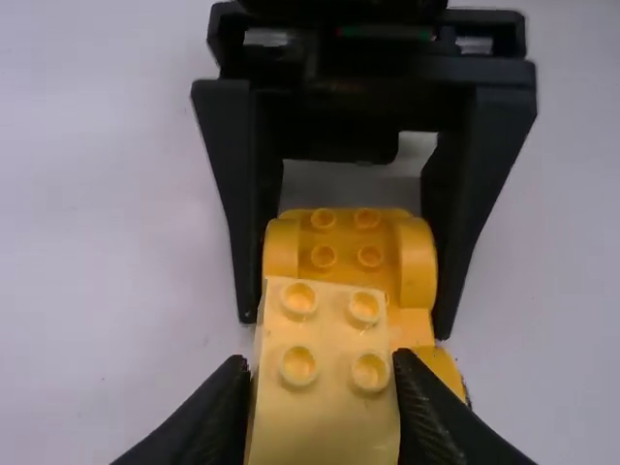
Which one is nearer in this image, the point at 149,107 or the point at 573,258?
the point at 573,258

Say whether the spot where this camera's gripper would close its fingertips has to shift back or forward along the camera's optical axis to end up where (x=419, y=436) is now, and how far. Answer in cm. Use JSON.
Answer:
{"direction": "back", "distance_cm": 2.3}

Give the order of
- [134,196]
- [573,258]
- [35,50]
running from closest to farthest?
[573,258] → [134,196] → [35,50]

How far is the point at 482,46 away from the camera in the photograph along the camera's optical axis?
0.12m

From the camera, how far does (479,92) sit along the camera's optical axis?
0.11m

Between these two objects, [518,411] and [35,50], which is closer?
[518,411]

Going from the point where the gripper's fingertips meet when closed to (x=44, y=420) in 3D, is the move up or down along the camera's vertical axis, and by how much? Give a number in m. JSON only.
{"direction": "down", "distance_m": 0.026}

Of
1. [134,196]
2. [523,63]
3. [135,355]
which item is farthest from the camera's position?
[134,196]

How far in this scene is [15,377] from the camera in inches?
5.10

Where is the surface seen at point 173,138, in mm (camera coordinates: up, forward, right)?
(52, 199, -76)

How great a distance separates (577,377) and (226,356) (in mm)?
122

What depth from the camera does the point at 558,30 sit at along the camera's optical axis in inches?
10.20

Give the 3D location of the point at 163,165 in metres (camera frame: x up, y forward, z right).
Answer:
(0.035, 0.188, -0.077)

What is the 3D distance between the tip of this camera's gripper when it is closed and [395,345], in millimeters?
28

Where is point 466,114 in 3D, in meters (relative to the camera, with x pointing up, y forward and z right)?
(0.037, 0.115, 0.045)

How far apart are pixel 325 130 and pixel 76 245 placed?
11.7 centimetres

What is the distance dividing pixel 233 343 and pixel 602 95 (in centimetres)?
24.3

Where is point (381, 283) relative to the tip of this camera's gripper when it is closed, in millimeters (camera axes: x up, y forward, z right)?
(19, 31, 20)

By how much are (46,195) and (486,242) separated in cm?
20.2

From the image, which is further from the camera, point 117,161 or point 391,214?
point 117,161

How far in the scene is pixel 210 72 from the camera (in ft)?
0.77

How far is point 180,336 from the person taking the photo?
138 millimetres

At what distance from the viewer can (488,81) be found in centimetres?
11.0

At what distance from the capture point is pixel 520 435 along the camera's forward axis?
11.9 cm

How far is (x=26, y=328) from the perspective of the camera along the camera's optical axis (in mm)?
140

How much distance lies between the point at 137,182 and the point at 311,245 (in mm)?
101

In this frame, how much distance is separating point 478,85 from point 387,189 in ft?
0.24
